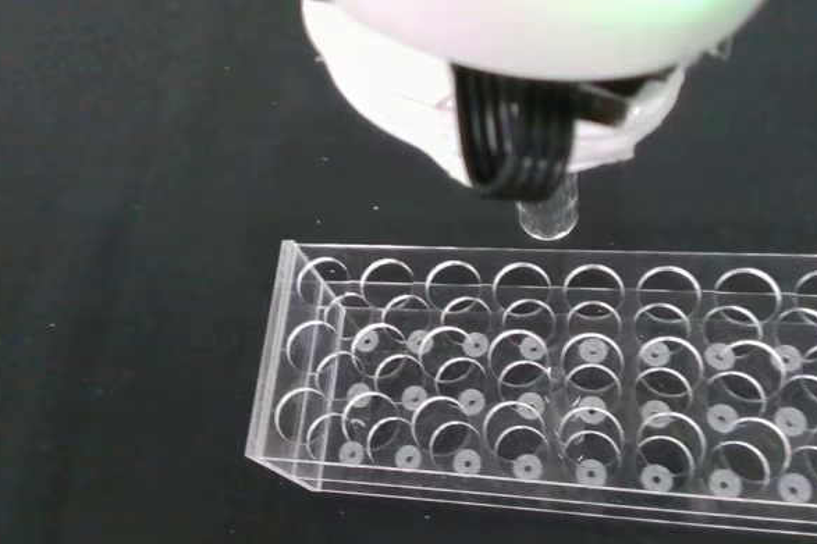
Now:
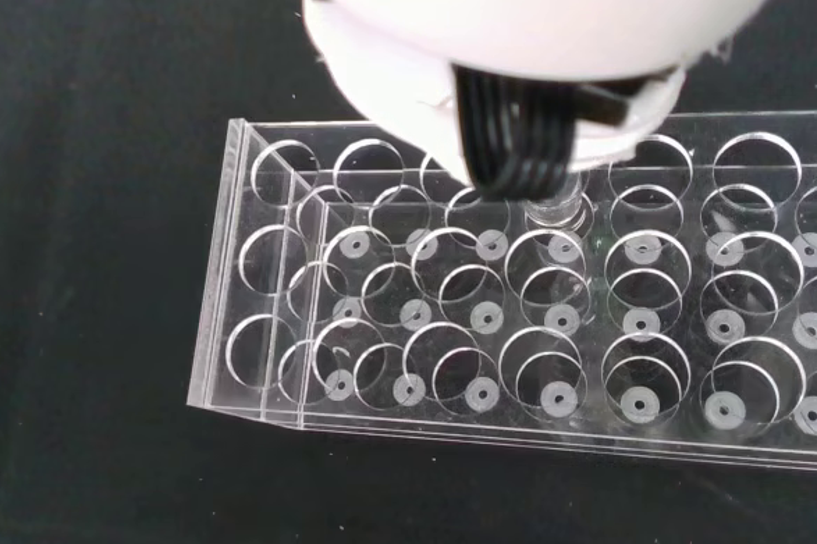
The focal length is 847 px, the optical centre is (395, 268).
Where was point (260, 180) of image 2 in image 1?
[303, 286]
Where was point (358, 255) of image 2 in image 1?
[368, 349]
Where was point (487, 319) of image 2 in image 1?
[472, 403]
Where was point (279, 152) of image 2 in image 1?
[316, 267]
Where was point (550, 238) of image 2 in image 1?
[523, 338]
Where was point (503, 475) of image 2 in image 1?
[483, 530]
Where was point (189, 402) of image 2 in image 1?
[246, 454]
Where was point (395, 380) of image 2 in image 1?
[397, 451]
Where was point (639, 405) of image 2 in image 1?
[590, 474]
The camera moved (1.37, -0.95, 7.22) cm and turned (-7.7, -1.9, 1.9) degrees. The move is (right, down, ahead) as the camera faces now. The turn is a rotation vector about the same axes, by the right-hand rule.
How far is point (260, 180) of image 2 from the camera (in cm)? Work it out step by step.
In image 1: (303, 286)
Lens distortion: small
With the camera's turn undone = (303, 286) rotated by (7.7, 1.9, -1.9) degrees = (330, 174)
Disparity in x = 330 − 260 = 70 px
Pixels from centre = 330 − 395 = -65 px
Depth = (focal length × move right − pixels from centre × move ahead) / disparity = (847 × 1.37 − (-65) × 7.22) / 70 = (1160.39 − (-469.3)) / 70 = 1629.69 / 70 = 23.3 cm
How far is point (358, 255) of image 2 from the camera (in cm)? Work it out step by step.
In image 1: (368, 349)
Lens distortion: small
With the camera's turn undone = (368, 349) rotated by (7.7, 1.9, -1.9) degrees = (397, 235)
Disparity in x = 397 − 358 = 39 px
Pixels from centre = 397 − 395 = 2 px
Depth = (focal length × move right − pixels from centre × move ahead) / disparity = (847 × 1.37 − 2 × 7.22) / 39 = (1160.39 − 14.44) / 39 = 1145.95 / 39 = 29.4 cm
